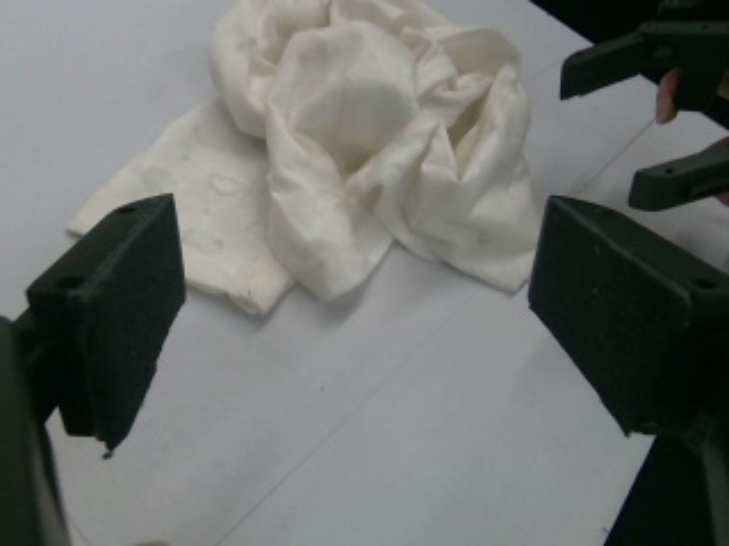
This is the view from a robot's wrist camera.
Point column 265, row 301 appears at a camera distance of 22 cm.
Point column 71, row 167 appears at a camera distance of 23 cm.
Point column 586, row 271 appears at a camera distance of 9 cm.
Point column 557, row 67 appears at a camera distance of 44 cm.
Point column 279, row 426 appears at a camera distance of 20 cm.
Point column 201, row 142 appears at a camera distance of 27 cm.
